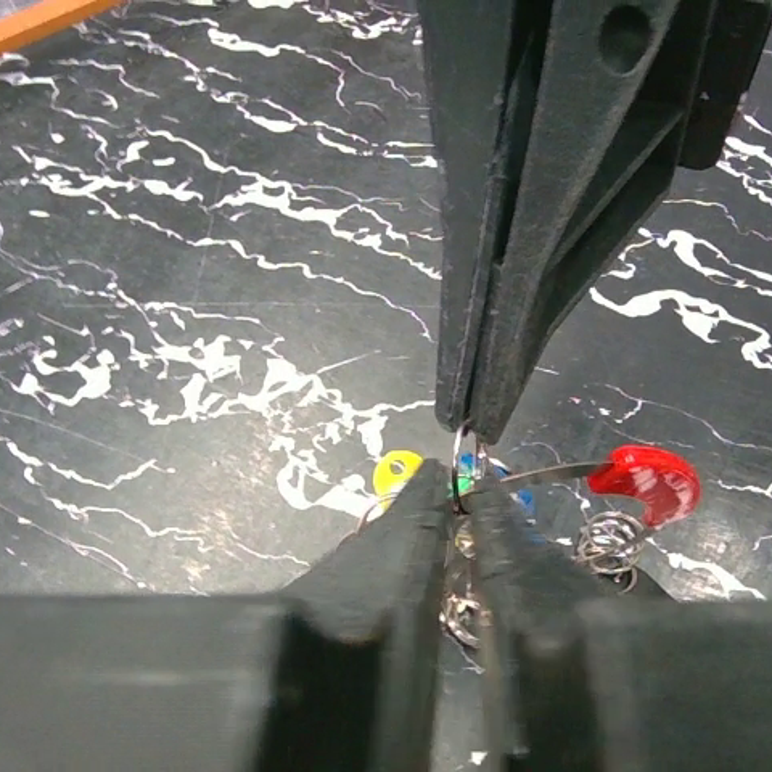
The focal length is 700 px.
The lateral move that lines the hand up with the red segment at <648, 475> is 4.7 cm right.
